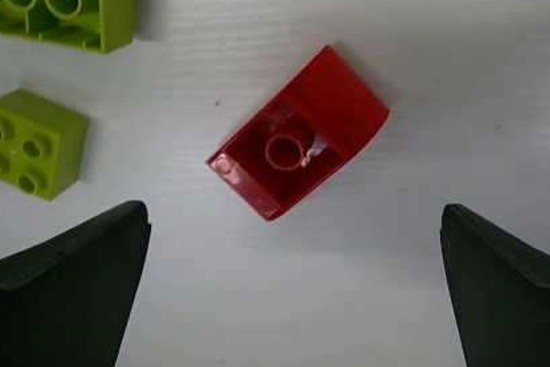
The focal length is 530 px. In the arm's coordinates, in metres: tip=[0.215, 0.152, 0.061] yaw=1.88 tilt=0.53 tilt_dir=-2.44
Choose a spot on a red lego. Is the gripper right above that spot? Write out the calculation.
Red lego: pixel (325, 114)
Going straight down, the gripper lands at: (314, 174)
Gap right in the picture ≈ 0.004 m
Gap up in the picture ≈ 0.021 m
Picture right, in the arm's axes = (cos(yaw), sin(yaw)) = (cos(1.88), sin(1.88)) = (-0.304, 0.953)
Picture up, in the arm's axes = (-sin(yaw), cos(yaw)) = (-0.953, -0.304)
Move = gap right * picture right + gap up * picture up = 0.004 * (-0.304, 0.953) + 0.021 * (-0.953, -0.304) = (-0.021, -0.003) m
Target = tip + move = (0.215, 0.152) + (-0.021, -0.003) = (0.194, 0.149) m
Distance to move = sqrt((-0.021)^2 + (-0.003)^2) = 0.021 m
Lined up (within 0.02 m)? 0.021 >= 0.02, so no
